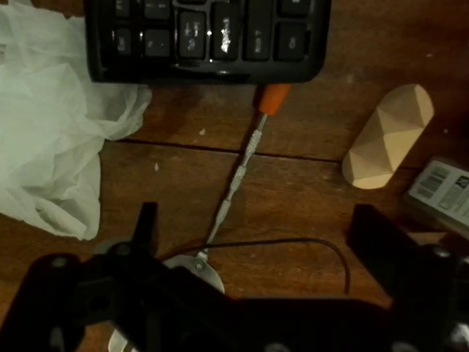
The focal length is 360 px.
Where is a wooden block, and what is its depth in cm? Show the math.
Pixel: (387, 136)
Edges: (354, 186), (421, 86)
Apparent span = √((421 − 354)² + (186 − 86)²) = 120 px
True span ≈ 7.5 cm
Depth = focal length × true span / apparent span = 360 × 7.5 / 120 = 22.5 cm
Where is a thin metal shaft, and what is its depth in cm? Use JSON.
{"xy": [234, 186], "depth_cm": 25.7}
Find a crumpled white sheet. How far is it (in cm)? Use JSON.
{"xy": [27, 122], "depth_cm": 21.6}
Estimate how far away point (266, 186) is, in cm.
26.5
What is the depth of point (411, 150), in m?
0.267
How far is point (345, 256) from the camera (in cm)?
29.1
